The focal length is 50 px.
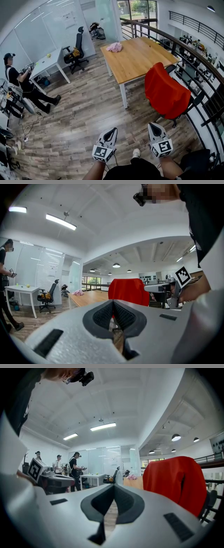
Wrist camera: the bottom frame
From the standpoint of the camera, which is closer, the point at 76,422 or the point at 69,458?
the point at 76,422

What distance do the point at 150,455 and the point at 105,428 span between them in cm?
509.7

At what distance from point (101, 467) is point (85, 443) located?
7.436 feet

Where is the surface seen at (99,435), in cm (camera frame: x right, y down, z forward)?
(-103.9, -156.8, 367.5)

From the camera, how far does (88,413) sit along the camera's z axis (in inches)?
88.43

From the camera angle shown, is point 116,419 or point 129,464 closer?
point 116,419

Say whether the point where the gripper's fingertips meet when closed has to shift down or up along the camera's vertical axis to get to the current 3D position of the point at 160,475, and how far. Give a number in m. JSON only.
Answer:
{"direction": "down", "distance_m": 0.040}

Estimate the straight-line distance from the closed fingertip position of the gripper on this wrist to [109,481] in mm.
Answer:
2447

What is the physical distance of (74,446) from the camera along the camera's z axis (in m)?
4.00

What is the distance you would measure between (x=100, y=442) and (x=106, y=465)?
168.5cm

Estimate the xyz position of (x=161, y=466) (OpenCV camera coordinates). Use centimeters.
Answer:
(25.0, 4.9, 22.0)

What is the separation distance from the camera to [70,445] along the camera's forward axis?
164.29 inches

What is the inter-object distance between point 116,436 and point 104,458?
1684 millimetres

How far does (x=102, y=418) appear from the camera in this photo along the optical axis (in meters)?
2.59

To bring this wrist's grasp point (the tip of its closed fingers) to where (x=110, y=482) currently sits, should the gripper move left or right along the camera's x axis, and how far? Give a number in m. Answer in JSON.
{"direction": "left", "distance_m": 0.158}

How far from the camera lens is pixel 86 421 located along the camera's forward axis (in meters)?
2.65

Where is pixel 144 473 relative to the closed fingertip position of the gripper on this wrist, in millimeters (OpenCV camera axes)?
(260, 78, 284)

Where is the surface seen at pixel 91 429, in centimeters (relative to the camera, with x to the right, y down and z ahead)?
(-109.6, -135.9, 228.6)

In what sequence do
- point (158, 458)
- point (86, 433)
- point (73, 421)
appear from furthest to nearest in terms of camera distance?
point (158, 458), point (86, 433), point (73, 421)

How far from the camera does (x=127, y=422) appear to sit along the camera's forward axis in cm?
287.6

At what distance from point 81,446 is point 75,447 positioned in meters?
0.63

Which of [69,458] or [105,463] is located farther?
[69,458]

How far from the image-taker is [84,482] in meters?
2.95

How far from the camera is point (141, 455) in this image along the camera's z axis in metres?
5.17

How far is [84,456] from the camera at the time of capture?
354.9 cm

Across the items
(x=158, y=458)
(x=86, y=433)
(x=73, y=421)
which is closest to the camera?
(x=73, y=421)

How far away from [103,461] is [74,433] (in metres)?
2.39
